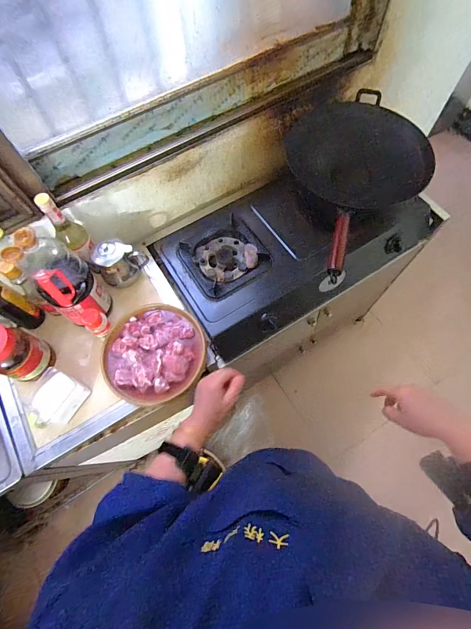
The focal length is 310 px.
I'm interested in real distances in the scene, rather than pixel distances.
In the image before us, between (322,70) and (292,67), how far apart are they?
0.10 metres

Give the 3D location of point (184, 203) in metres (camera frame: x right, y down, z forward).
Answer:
(-0.151, -0.327, 0.919)

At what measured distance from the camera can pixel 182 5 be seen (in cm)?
79.1

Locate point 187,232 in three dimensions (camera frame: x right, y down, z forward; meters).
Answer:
(-0.134, -0.228, 0.864)

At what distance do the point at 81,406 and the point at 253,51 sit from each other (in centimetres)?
92.2

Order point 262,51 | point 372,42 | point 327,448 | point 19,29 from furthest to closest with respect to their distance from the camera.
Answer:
1. point 327,448
2. point 372,42
3. point 262,51
4. point 19,29

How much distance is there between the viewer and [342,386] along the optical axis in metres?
1.62

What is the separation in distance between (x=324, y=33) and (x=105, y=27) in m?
0.54

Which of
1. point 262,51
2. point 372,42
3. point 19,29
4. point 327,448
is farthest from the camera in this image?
point 327,448

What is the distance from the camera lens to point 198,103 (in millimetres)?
755

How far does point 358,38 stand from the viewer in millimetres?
843

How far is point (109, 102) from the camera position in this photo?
2.723 feet

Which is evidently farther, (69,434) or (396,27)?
(396,27)

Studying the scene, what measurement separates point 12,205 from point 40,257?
138 millimetres

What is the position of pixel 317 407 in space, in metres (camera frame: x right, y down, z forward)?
(0.400, 0.454, 1.525)

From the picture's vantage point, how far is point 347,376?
1.65 meters

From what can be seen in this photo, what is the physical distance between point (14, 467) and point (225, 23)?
1.08 m

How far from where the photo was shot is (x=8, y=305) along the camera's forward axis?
2.269 feet

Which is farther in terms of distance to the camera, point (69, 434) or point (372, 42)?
point (372, 42)

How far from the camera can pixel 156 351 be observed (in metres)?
0.69

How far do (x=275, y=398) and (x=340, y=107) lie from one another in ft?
3.63

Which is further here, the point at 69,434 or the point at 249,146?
the point at 249,146

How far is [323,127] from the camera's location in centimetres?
92.4
